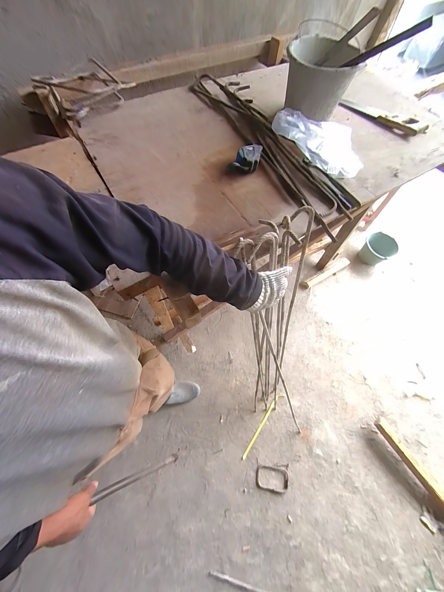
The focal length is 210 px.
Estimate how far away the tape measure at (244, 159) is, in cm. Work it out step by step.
Endpoints: (253, 144), (241, 173)
True size: about 9.1 cm
Size in pixels = sqrt((253 - 241)^2 + (173 - 144)^2) = 31 px
Depth = focal length * true size / size in pixels = 210 * 9.1 / 31 = 61.6 cm
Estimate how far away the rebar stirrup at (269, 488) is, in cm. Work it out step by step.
Endpoints: (255, 479), (288, 479)
True size: about 17.2 cm
Size in pixels = 288 - 255 = 33 px
Depth = focal length * true size / size in pixels = 210 * 17.2 / 33 = 109.5 cm
